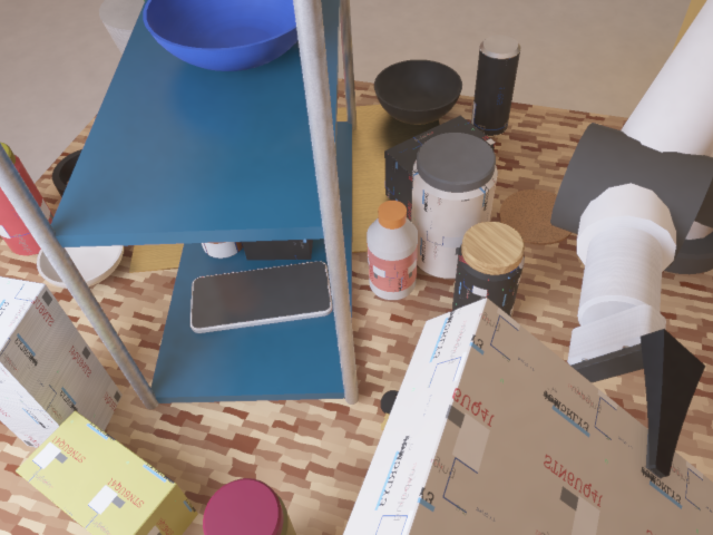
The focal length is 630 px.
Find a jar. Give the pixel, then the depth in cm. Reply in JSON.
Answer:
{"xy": [450, 196], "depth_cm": 64.2}

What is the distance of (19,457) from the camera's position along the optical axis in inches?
24.89

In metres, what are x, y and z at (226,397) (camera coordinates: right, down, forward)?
(-0.134, 0.134, 0.650)

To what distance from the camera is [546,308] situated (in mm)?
717

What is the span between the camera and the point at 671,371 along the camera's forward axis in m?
0.391

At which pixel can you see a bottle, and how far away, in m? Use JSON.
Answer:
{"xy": [392, 252], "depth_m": 0.670}

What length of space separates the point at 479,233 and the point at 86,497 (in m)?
0.429

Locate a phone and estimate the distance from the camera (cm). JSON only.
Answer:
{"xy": [260, 297], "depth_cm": 71.7}

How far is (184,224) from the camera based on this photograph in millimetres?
461

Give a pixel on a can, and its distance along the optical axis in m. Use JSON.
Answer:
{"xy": [495, 84], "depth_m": 0.840}

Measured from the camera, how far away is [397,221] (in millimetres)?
652

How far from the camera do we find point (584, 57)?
6.940ft

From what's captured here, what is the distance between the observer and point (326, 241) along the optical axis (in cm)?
45.7

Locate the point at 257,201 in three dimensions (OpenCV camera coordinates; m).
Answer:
(-0.074, -0.050, 0.473)

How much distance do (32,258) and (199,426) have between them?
0.347m

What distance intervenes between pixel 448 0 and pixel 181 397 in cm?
216.0

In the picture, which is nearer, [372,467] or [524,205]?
[372,467]

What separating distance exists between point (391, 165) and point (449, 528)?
1.835 feet

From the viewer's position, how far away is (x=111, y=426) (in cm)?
64.9

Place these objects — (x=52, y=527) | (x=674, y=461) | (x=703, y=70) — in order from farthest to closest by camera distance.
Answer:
1. (x=52, y=527)
2. (x=703, y=70)
3. (x=674, y=461)
